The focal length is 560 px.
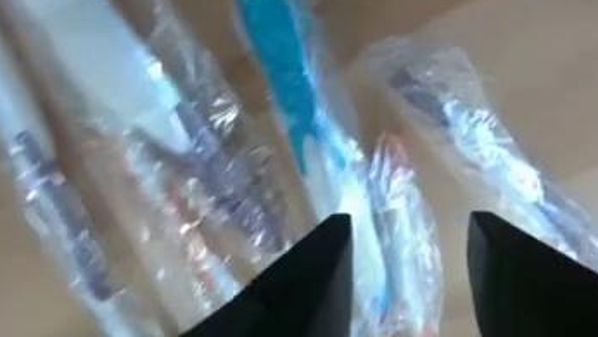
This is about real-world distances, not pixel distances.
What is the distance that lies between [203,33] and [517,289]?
0.299ft

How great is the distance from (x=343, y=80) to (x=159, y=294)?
3.57 inches

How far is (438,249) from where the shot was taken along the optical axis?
18.6 centimetres

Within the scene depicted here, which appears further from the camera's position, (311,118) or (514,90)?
(514,90)

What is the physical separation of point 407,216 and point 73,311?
0.365 feet

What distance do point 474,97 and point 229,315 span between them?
0.11 metres

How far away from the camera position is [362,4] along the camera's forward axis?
0.453 ft

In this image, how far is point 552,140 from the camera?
0.559 feet

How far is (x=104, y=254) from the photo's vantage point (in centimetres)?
17.6

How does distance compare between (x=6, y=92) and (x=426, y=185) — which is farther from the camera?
(x=426, y=185)

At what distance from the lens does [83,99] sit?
0.14m

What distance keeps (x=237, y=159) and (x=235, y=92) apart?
0.02m

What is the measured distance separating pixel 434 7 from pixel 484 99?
34 mm

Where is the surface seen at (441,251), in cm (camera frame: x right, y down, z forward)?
(4.8, 2.8, 18.7)

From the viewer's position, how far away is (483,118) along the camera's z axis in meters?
0.16

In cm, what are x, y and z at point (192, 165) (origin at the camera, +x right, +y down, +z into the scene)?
(-2.7, -0.1, 14.8)

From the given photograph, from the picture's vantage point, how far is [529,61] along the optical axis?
153 millimetres

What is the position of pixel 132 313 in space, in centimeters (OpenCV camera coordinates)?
(-5.3, 4.7, 19.2)

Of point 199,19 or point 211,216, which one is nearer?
point 199,19

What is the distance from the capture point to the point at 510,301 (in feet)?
0.26

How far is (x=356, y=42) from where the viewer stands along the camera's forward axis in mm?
144
